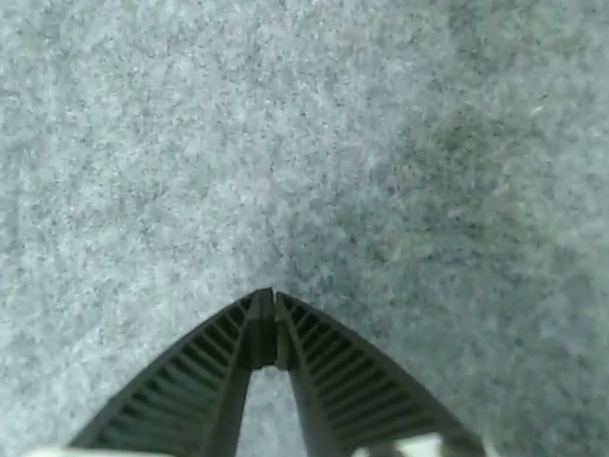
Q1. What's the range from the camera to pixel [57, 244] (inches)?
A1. Roughly 5.9 inches.

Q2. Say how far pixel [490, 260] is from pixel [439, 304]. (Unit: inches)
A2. Roughly 0.7 inches.

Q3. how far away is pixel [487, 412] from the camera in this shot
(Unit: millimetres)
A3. Roughly 134 millimetres.

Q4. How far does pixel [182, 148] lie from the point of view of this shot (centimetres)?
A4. Roughly 14.8 centimetres.

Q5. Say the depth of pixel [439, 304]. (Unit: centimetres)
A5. Roughly 13.8 centimetres.

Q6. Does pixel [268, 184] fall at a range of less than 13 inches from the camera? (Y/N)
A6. Y.

